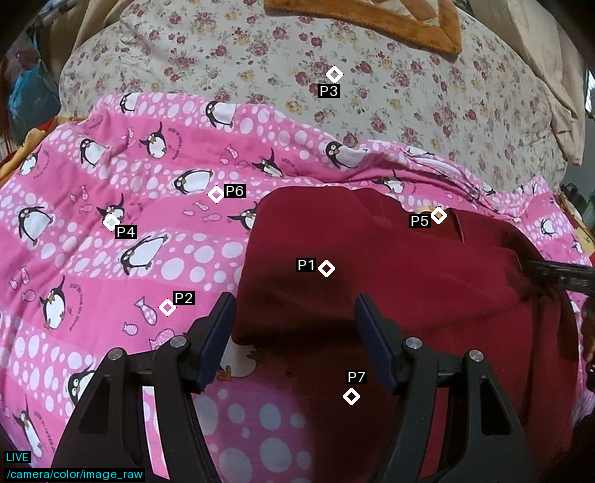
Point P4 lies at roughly 210 mm from the camera.
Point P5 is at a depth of 280 mm.
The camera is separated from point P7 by 110 mm.
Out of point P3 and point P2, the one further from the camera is point P3.
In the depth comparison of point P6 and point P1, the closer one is point P1.
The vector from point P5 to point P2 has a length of 339 mm.
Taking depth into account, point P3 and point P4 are 384 mm apart.
